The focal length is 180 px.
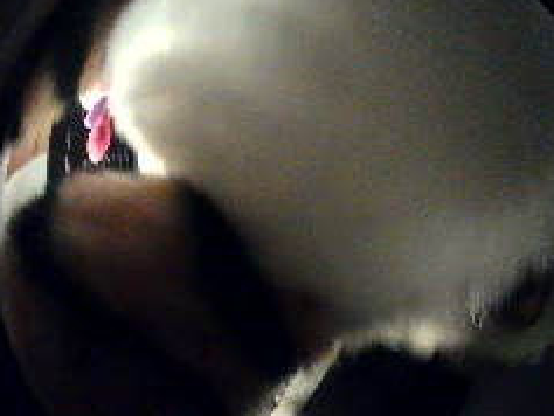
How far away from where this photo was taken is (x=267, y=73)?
1.84 inches

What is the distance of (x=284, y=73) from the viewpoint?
44 mm

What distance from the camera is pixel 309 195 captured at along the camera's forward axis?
47mm

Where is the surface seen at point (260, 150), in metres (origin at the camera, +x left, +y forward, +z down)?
(0.005, 0.054, -0.017)

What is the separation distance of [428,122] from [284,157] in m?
0.037

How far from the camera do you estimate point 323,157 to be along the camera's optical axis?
43 millimetres

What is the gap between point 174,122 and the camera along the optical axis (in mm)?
84

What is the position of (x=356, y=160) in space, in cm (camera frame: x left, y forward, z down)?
(-1.8, 3.8, -1.2)

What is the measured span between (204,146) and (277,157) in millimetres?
37

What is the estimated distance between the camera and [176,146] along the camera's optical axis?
0.085 meters

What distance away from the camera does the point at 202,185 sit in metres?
0.076

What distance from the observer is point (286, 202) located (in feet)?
0.172

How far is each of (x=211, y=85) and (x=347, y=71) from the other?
2.10 inches

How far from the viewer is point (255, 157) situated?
56 mm

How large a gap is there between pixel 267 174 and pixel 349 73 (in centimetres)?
3.5

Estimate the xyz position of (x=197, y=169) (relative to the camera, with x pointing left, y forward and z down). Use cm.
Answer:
(3.5, 7.6, -1.7)
